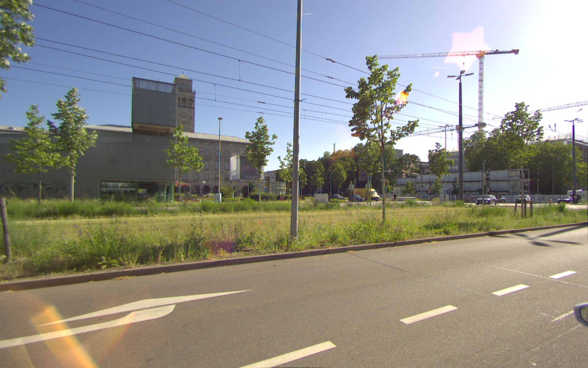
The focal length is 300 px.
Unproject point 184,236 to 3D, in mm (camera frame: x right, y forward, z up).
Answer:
(-2970, 8020, -1294)

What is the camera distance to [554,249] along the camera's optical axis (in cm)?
790

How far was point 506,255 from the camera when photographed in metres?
7.00

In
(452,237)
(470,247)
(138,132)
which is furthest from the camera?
(138,132)

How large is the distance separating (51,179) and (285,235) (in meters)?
32.5

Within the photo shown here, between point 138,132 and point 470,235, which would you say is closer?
point 470,235

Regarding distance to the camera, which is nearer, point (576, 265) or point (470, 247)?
point (576, 265)

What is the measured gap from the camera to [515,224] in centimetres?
1203

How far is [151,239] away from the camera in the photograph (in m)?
7.52

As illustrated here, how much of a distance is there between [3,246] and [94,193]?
3069 centimetres

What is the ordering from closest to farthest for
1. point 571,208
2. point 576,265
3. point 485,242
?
point 576,265
point 485,242
point 571,208

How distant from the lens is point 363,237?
26.9 feet

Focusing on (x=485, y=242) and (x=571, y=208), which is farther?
(x=571, y=208)

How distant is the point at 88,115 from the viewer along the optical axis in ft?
48.9

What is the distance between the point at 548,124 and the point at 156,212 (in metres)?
32.8

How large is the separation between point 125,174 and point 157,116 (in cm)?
712

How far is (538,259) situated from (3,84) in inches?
453

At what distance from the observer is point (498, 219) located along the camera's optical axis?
12384mm

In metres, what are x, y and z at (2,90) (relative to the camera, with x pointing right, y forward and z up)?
(-5.50, 5.65, 1.71)

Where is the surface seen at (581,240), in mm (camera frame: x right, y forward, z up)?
(8847, 9359, -1621)

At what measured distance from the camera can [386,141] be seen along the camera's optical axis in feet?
34.5

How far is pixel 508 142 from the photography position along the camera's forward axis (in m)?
15.9

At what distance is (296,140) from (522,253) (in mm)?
6032
